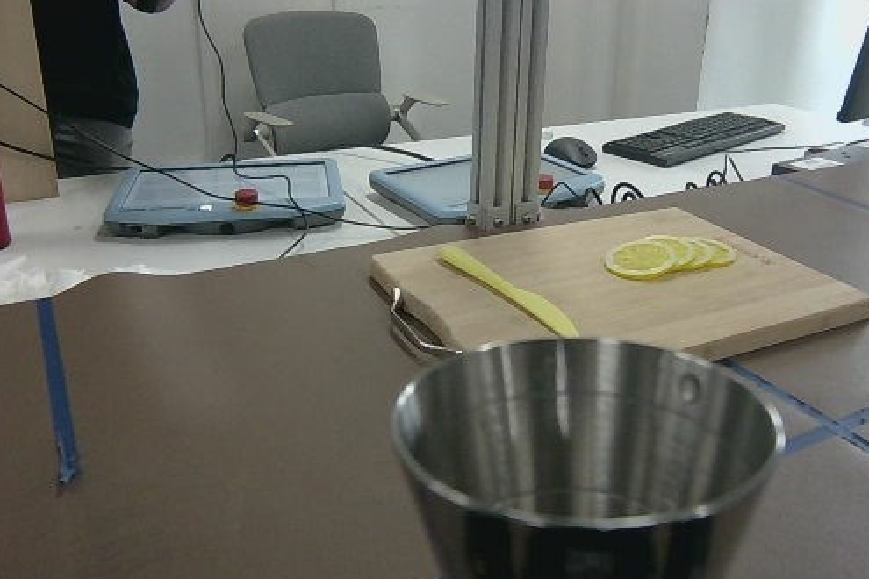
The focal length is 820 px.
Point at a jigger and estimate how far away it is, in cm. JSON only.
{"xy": [574, 553], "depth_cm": 16.2}
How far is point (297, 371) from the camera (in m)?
0.533
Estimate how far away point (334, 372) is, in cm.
53.3
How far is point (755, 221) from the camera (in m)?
0.845
